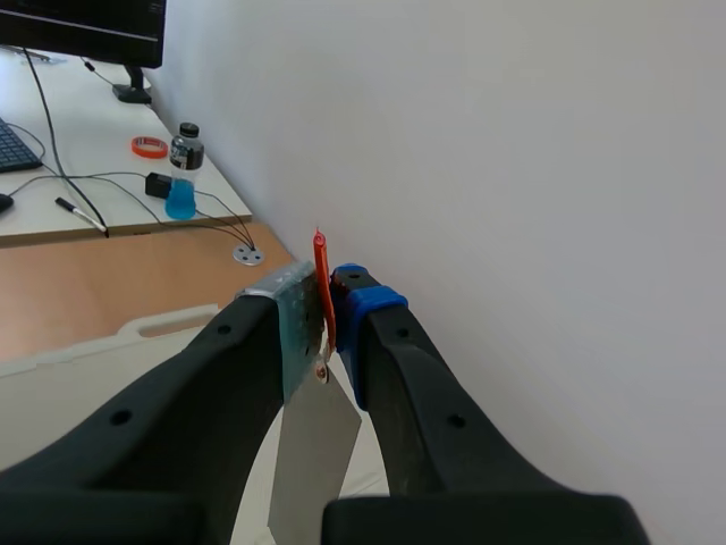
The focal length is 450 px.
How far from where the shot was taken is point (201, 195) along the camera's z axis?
44.74 inches

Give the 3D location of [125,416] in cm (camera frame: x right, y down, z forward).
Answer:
(-3.6, 2.2, 6.6)

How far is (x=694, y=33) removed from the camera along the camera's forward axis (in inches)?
18.12

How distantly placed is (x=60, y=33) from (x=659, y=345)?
56.99 inches

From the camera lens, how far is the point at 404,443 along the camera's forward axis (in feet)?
0.239

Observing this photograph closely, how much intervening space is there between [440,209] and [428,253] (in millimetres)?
83

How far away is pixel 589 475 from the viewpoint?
623 millimetres

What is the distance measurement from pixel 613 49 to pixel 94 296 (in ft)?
2.932

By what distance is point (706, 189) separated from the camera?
47.4 cm

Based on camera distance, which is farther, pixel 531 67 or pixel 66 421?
pixel 531 67

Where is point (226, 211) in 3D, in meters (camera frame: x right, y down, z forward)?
(-0.361, -0.148, 1.121)

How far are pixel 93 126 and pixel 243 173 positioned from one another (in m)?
0.449

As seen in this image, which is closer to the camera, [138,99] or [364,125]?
[364,125]

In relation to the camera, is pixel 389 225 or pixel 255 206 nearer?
pixel 389 225

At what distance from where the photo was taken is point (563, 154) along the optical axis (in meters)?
0.577

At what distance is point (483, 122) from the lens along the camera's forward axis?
2.140 ft

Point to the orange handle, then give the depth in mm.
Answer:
[322,277], 122 mm

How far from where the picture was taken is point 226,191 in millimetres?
1199
